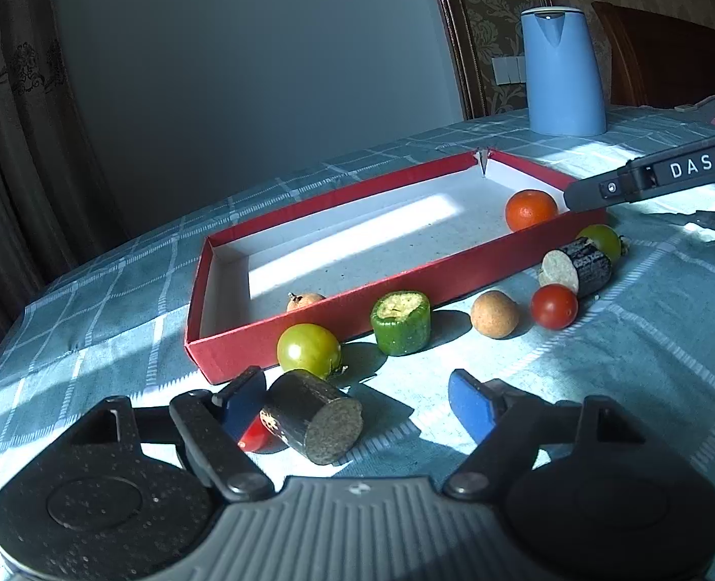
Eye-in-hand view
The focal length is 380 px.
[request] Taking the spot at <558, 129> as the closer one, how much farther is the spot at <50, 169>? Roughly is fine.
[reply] 29 cm
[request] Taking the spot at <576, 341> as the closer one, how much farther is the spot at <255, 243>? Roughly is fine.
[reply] 19 cm
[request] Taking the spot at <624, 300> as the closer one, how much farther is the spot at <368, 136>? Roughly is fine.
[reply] 96 cm
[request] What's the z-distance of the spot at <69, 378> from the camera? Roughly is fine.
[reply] 25 cm
